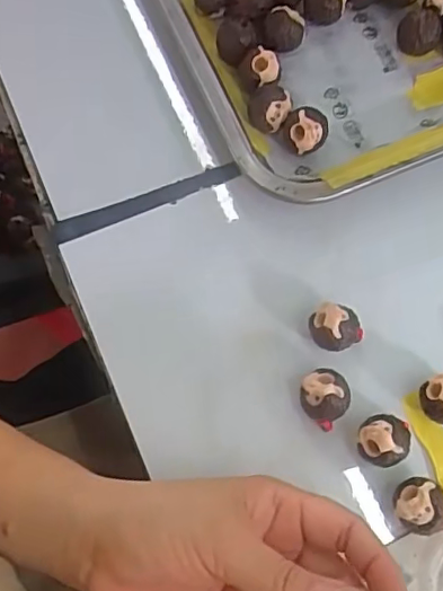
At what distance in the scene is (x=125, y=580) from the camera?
9.98 inches

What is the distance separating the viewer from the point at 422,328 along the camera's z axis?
0.340 m

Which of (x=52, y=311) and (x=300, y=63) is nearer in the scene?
(x=300, y=63)

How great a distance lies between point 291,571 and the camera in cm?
24.3

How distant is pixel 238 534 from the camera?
247mm

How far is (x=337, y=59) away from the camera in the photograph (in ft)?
1.265

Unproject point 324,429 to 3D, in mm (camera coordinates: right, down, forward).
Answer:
(52, 67, 314)

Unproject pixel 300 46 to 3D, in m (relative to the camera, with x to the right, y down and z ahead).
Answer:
(0.049, -0.153, 0.383)

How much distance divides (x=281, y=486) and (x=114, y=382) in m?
0.104

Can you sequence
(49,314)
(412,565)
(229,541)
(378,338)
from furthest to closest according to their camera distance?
(49,314)
(378,338)
(412,565)
(229,541)

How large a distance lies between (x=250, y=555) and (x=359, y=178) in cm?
20.1

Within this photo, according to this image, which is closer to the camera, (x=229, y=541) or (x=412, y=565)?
(x=229, y=541)

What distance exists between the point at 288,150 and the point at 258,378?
0.134 meters

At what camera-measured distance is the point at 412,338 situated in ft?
1.111

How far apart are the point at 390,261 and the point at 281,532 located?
15.6cm

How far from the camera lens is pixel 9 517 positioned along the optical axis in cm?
27.9

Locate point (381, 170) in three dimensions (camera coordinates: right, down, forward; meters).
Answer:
(0.088, -0.068, 0.342)

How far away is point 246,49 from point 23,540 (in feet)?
0.932

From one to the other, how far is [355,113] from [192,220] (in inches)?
4.75

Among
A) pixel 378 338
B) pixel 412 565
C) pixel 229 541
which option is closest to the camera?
pixel 229 541

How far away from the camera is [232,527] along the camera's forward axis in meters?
0.248

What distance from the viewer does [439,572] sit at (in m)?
0.298

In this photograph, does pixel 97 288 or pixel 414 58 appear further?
pixel 414 58
